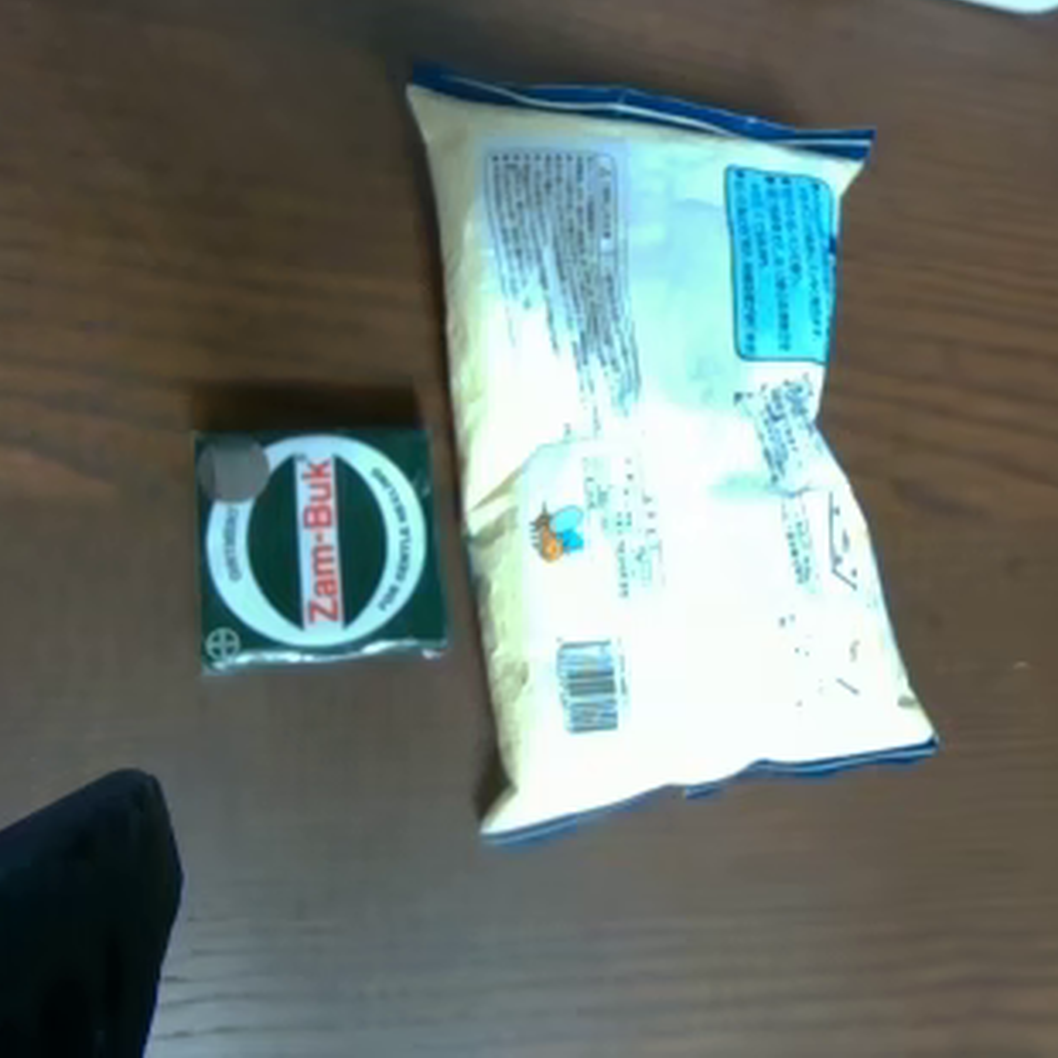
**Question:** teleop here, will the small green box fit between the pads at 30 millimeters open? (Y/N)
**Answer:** N

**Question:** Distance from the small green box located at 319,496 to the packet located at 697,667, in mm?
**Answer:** Looks like 111 millimeters.

